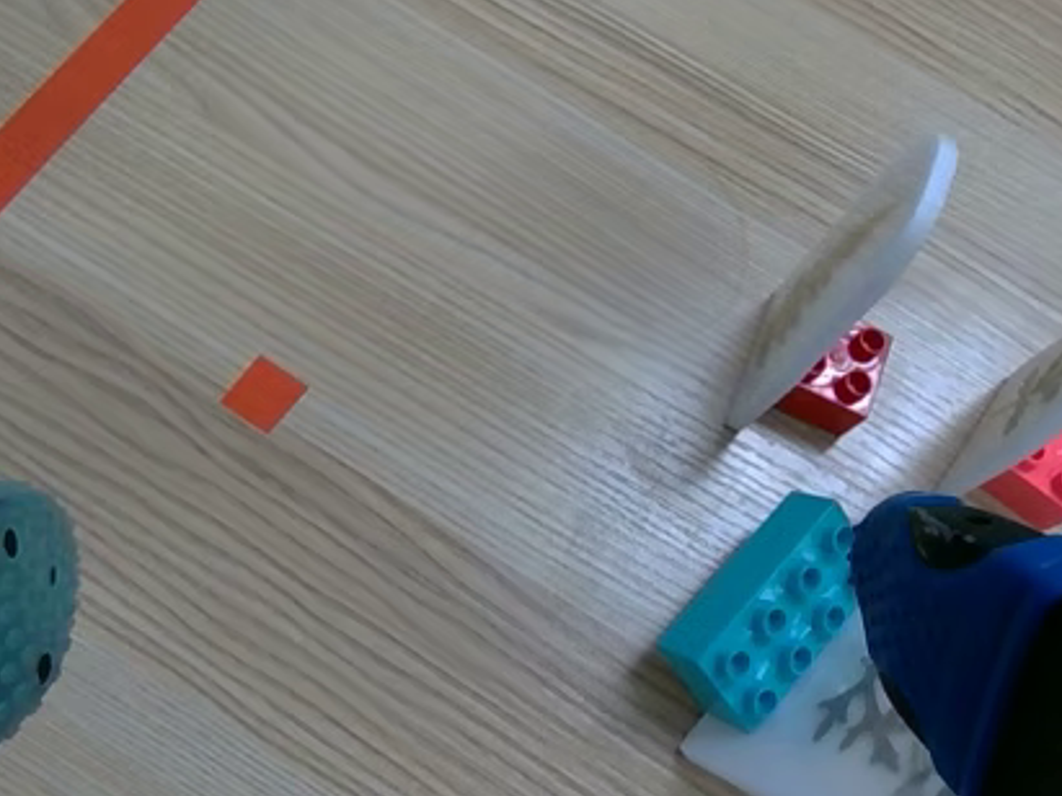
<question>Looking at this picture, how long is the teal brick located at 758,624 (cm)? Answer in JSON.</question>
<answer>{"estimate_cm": 6.6}</answer>
